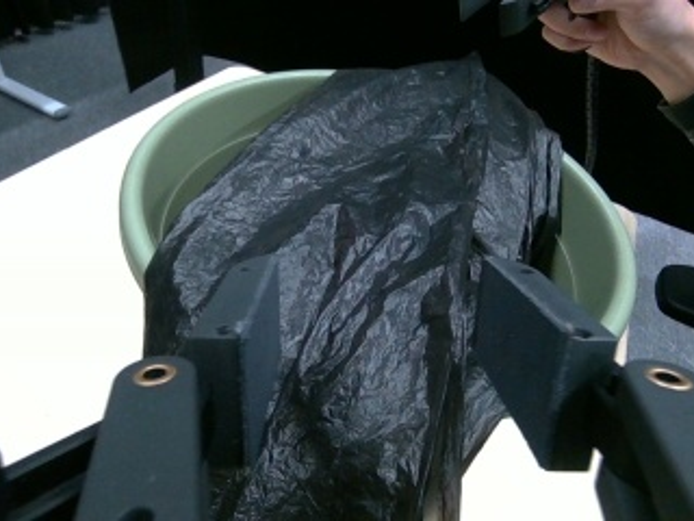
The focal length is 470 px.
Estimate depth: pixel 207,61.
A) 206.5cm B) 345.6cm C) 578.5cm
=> A) 206.5cm
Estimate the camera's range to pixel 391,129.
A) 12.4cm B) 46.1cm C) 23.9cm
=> C) 23.9cm
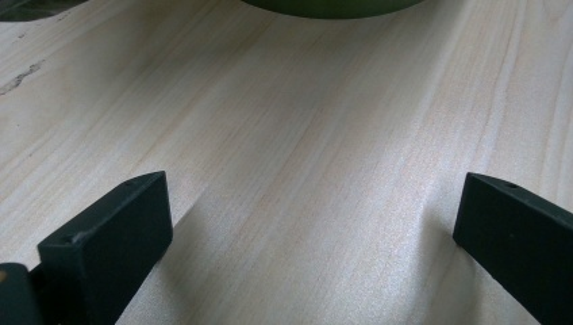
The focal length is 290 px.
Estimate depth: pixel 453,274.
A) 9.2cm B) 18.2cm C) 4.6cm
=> A) 9.2cm
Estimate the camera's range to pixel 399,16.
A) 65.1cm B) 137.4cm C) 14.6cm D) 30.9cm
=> C) 14.6cm
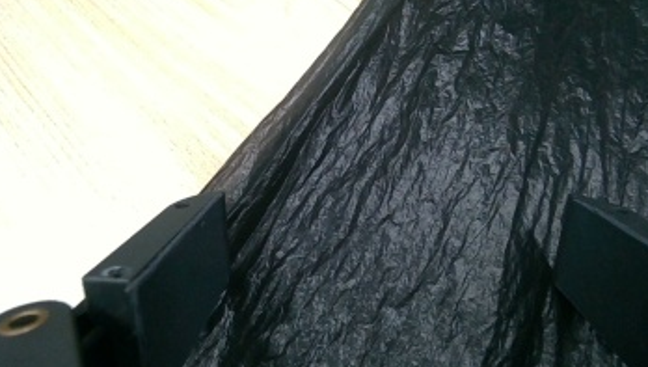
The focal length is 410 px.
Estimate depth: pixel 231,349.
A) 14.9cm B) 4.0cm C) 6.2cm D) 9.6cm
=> D) 9.6cm
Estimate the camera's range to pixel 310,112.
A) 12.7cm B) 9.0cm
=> A) 12.7cm
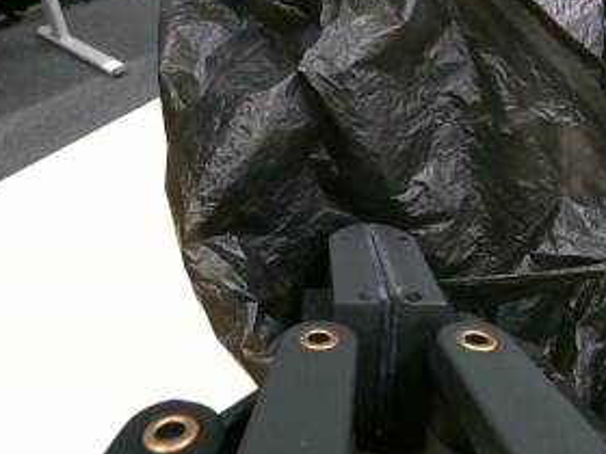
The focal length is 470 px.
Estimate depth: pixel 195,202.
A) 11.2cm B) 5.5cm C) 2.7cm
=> A) 11.2cm
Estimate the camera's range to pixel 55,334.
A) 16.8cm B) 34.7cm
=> B) 34.7cm
